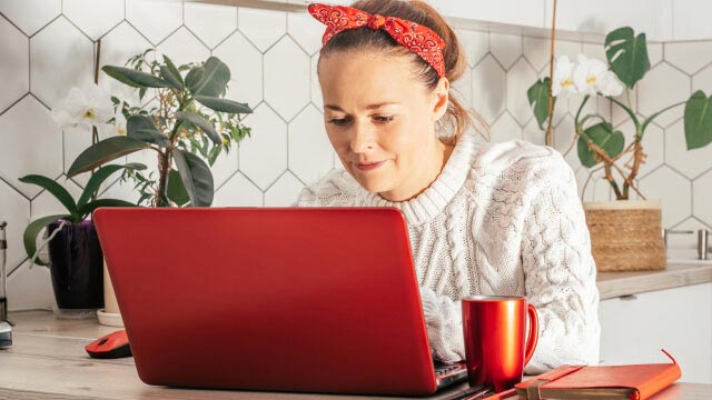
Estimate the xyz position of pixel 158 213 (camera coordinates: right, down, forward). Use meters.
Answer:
(-0.20, 0.01, 1.02)

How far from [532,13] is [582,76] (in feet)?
0.71

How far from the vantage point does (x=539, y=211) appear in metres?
1.49

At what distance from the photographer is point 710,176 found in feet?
9.34

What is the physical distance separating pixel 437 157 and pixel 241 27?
0.81 m

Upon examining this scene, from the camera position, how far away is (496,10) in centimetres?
255

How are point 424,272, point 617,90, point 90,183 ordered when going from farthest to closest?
point 617,90, point 90,183, point 424,272

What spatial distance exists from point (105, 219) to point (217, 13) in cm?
126

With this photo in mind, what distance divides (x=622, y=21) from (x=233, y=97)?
1.20m

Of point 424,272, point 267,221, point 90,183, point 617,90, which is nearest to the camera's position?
point 267,221

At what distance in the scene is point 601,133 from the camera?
2770 mm

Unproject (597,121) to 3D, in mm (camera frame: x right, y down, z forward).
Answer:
(724, -235, 2977)

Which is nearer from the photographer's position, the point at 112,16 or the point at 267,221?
the point at 267,221

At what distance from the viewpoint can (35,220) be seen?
195 centimetres

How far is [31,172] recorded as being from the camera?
6.58 ft

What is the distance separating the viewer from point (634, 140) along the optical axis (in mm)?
2703

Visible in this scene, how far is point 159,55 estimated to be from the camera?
2152 mm

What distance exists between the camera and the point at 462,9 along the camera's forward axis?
2.48 meters

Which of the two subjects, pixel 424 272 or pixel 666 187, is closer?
pixel 424 272

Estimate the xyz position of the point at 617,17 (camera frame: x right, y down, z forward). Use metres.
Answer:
(0.74, -0.52, 2.80)

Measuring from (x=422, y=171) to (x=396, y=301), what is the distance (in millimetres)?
673

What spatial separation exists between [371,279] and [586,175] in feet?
6.92
